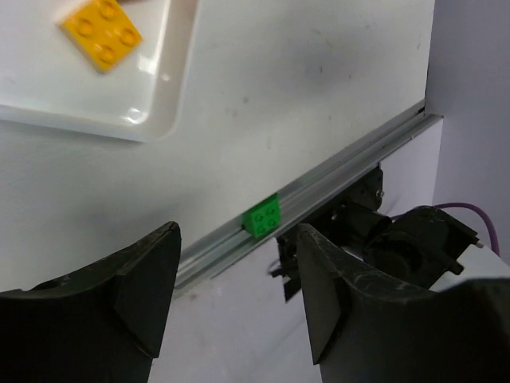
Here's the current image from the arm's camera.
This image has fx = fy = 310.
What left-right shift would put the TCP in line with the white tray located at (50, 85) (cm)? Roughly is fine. Roughly 11 cm to the left.
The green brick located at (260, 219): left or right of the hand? Right!
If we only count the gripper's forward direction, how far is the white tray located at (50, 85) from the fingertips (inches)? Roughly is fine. 3 in forward.
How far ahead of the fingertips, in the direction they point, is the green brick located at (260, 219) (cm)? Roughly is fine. Estimated 11 cm.
